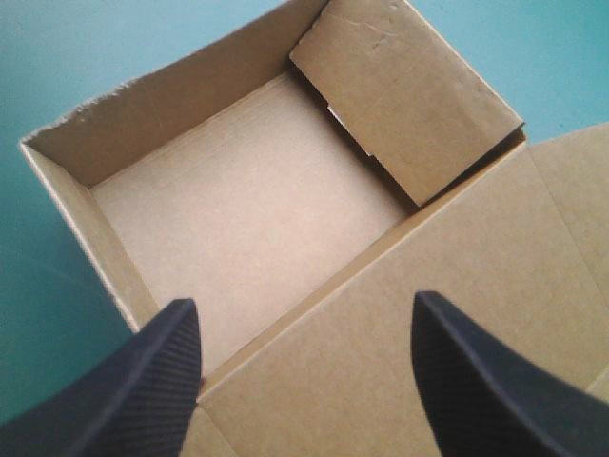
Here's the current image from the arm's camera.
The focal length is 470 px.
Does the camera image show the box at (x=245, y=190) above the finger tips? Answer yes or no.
Yes.
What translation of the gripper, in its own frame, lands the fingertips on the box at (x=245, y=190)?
1.8 inches to the left, 2.3 inches down and 11.0 inches forward.
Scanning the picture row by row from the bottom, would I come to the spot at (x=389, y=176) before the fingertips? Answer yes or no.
No.
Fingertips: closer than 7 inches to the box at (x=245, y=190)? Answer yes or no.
No.
